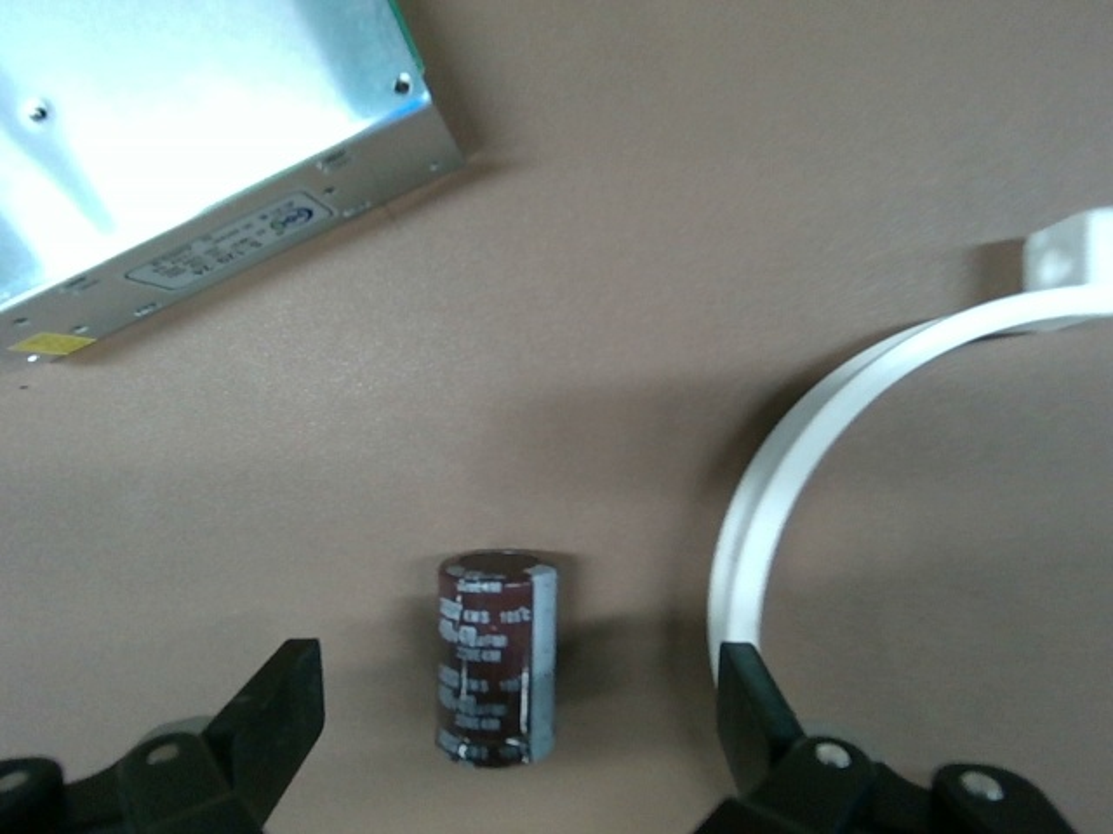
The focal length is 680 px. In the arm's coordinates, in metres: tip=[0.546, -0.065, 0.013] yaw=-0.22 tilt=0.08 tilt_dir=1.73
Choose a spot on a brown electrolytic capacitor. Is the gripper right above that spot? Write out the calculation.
Brown electrolytic capacitor: at (496, 657)
Spot straight below the gripper: (519, 679)
Gap right in the image ≈ -0.004 m
Gap up in the image ≈ 0.007 m
Image right, in the arm's axes = (cos(yaw), sin(yaw)) = (cos(-0.22), sin(-0.22)) = (0.976, -0.218)
Image up, in the arm's axes = (-sin(yaw), cos(yaw)) = (0.218, 0.976)
Move = gap right × image right + gap up × image up = -0.004 × (0.976, -0.218) + 0.007 × (0.218, 0.976) = (-0.002, 0.008) m
New position = tip + move = (0.546, -0.065) + (-0.002, 0.008) = (0.544, -0.057) m
Distance to move = √((-0.002)² + 0.008²) = 0.008 m
Lined up (within 0.02 m)? 0.008 < 0.02, so yes
